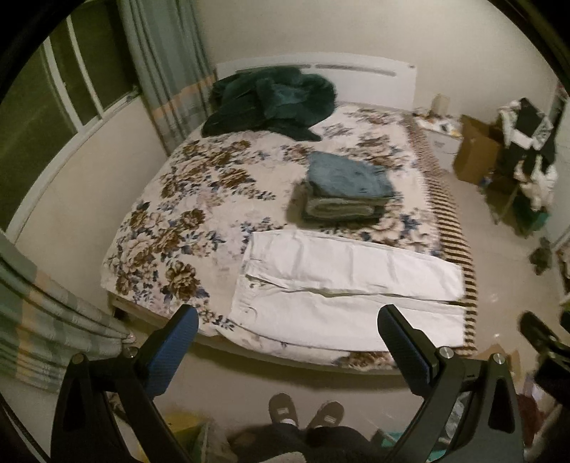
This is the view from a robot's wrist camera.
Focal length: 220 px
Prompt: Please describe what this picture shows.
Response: The picture shows a high-angle view of a bedroom in which a bed with a floral cover holds several pieces of fabric and clothing, with dark gripper parts visible at the edges of the frame.

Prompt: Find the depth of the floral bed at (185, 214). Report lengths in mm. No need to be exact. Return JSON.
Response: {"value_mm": 948}

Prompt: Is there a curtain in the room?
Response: Yes, there is.

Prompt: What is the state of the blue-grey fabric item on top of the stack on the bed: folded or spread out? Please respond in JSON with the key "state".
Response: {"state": "folded"}

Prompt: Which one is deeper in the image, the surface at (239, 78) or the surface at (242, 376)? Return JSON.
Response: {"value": "surface at (239, 78)"}

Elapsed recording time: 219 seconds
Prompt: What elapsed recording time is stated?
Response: The stated elapsed recording time is 219 seconds.

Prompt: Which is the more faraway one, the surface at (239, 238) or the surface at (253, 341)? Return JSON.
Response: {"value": "surface at (239, 238)"}

